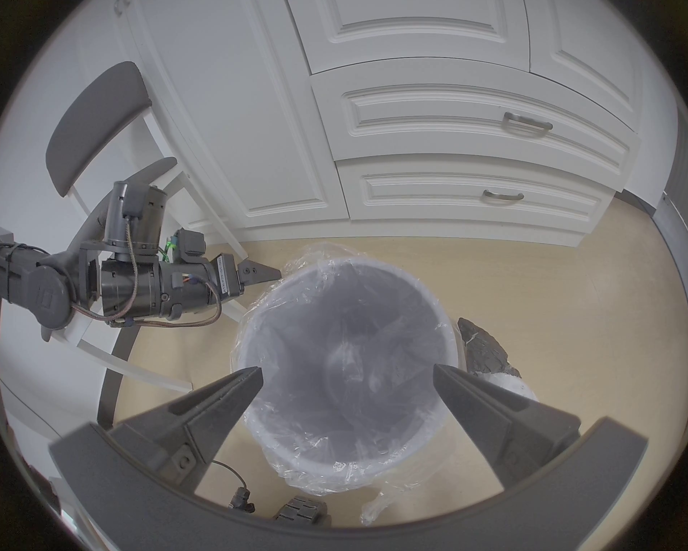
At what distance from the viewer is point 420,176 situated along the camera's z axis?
0.374 m

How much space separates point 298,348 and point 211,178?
56.7 cm

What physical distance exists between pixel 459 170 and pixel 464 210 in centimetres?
11.6

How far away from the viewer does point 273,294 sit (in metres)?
0.219

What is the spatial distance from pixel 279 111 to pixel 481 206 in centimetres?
51.1

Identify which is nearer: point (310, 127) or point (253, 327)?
point (253, 327)

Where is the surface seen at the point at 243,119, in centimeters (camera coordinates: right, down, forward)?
(-22.5, -35.0, 31.1)

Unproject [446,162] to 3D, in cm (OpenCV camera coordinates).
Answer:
(21.5, -23.7, 32.6)

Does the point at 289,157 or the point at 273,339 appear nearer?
the point at 273,339

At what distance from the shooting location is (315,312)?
25.6cm

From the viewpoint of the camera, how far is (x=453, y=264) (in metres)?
0.460

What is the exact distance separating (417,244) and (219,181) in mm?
630

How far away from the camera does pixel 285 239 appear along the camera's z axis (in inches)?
26.47

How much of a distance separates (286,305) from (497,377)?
1.193 feet

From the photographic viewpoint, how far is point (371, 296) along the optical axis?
0.786ft

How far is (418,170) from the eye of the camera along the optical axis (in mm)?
360

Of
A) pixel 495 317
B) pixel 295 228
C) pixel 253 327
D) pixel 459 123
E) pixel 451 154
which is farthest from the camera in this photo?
pixel 295 228

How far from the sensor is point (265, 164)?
1.351ft

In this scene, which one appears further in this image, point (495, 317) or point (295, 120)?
point (495, 317)

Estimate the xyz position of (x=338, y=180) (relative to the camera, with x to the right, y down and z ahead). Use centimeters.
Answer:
(-1.2, -22.9, 42.4)

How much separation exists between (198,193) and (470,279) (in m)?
0.789

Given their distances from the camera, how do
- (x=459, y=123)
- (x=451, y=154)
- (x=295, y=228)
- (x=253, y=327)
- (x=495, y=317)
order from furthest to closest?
(x=295, y=228)
(x=495, y=317)
(x=451, y=154)
(x=459, y=123)
(x=253, y=327)

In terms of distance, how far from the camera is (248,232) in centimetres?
66.9
